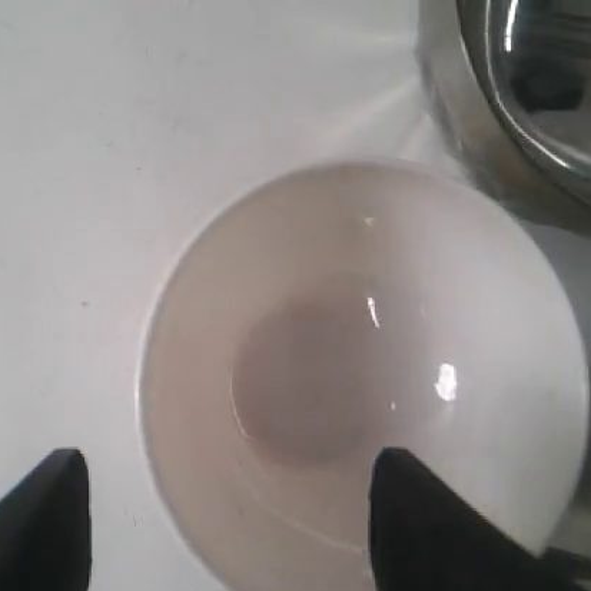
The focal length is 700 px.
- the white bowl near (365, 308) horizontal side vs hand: Right
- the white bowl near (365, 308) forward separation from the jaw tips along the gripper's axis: 11 centimetres
